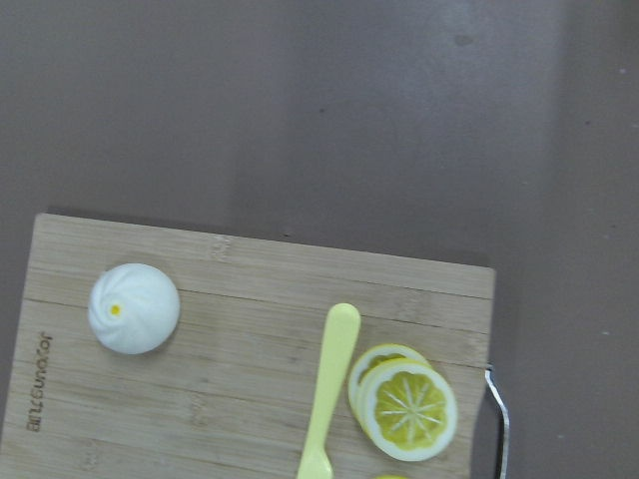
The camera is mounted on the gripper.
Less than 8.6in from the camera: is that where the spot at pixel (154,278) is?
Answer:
No
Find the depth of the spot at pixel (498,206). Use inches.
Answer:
~12.6in
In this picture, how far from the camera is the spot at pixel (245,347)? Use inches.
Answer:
~12.4in
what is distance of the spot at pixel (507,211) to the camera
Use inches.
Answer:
~12.5in
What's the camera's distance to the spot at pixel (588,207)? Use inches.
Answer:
~12.3in
